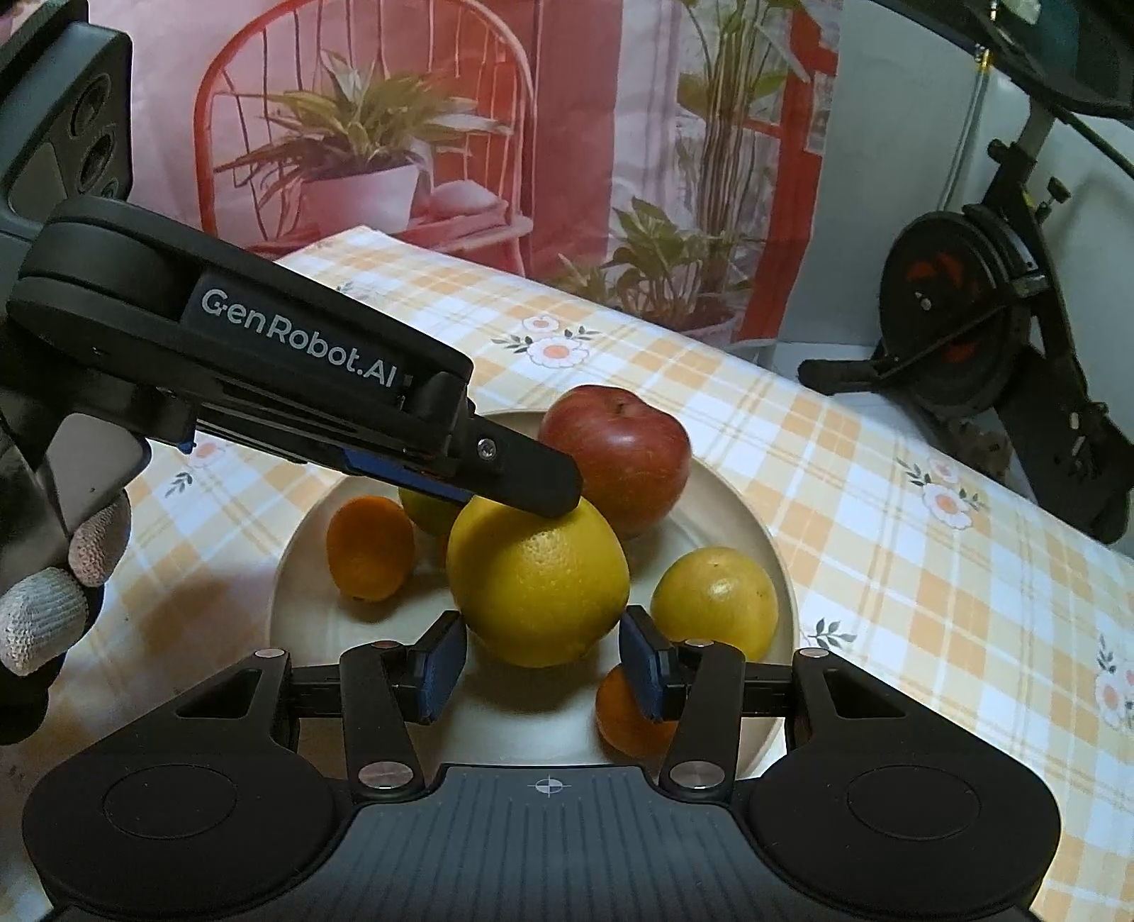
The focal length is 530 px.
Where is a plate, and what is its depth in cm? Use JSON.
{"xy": [505, 715], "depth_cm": 17.5}
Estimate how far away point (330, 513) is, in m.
0.212
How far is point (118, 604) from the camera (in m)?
0.199
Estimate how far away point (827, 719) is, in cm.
6.4
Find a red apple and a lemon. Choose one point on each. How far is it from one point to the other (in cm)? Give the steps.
Red apple: at (631, 452), depth ≈ 18.3 cm
Lemon: at (537, 587), depth ≈ 13.1 cm
Difference across the image ≈ 5.0 cm
Depth difference = 18.3 − 13.1 = 5.2 cm
Straight-line distance = √(difference across the image² + depth difference²) = √(5.0² + 5.2²) = 7.2 cm
